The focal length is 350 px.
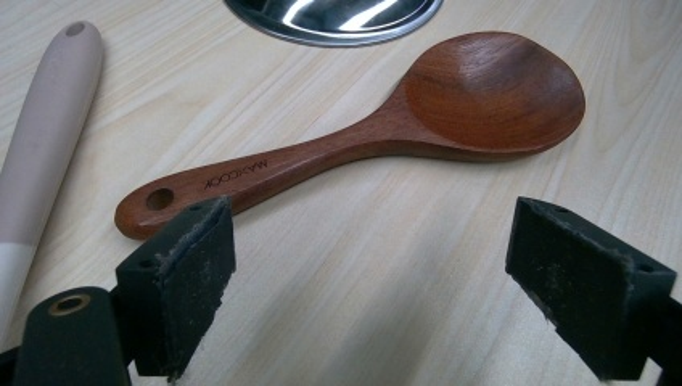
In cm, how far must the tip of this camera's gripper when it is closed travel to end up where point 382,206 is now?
3.5

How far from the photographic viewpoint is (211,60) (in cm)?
18.5

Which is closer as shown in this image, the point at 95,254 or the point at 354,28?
the point at 95,254

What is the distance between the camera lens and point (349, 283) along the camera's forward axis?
13.1 cm

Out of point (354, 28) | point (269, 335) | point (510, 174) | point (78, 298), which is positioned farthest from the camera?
point (354, 28)

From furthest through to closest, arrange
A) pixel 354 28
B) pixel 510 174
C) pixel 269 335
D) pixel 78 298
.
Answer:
1. pixel 354 28
2. pixel 510 174
3. pixel 269 335
4. pixel 78 298

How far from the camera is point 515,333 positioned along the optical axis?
4.94 inches

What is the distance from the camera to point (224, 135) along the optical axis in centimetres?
16.1

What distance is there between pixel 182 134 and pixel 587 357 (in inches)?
6.45

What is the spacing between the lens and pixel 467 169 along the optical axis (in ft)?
0.523

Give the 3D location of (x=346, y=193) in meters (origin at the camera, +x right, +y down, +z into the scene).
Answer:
(0.002, 0.000, 0.150)

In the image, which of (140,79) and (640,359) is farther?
(140,79)

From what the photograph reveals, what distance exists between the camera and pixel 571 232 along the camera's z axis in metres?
0.071

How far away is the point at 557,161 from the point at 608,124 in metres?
0.043

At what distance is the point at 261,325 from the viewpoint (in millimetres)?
122

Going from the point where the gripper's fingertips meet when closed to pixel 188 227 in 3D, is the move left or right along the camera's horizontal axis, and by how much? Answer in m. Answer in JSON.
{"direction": "left", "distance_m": 0.042}

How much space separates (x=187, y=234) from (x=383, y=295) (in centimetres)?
8.0

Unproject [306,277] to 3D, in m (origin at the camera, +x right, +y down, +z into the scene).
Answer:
(-0.013, 0.032, 0.131)

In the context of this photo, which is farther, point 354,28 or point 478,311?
point 354,28

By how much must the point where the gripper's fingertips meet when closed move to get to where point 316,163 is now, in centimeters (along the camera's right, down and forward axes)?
(-2.0, -2.0, 3.0)

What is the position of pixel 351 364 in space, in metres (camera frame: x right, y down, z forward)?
(0.003, 0.058, 0.118)

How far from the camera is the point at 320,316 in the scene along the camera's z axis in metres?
0.125

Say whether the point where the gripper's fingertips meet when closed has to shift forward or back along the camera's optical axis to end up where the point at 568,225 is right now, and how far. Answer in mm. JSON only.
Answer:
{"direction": "back", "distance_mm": 41}

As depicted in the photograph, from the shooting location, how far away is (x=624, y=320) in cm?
6.1

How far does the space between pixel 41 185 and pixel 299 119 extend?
106 mm

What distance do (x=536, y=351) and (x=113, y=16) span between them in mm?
265

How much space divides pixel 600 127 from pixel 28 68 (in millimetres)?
292
